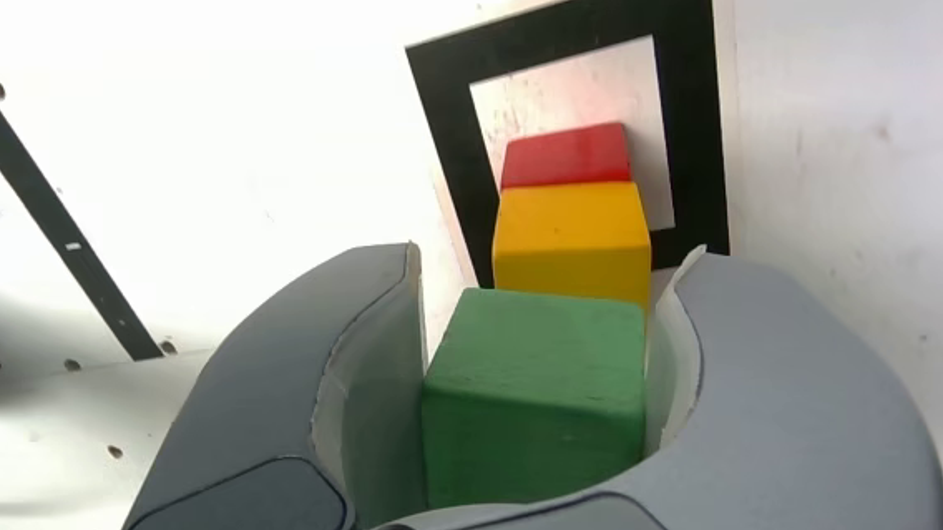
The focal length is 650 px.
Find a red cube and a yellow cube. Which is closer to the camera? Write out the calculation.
Red cube: pixel (566, 157), depth ≈ 21.1 cm
Yellow cube: pixel (573, 240), depth ≈ 17.0 cm
Comparison: 17.0 < 21.1
Closer to the camera: yellow cube
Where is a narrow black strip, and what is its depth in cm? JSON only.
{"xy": [43, 208], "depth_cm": 29.0}
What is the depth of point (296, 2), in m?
0.220
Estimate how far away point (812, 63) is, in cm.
20.2
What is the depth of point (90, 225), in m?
0.290
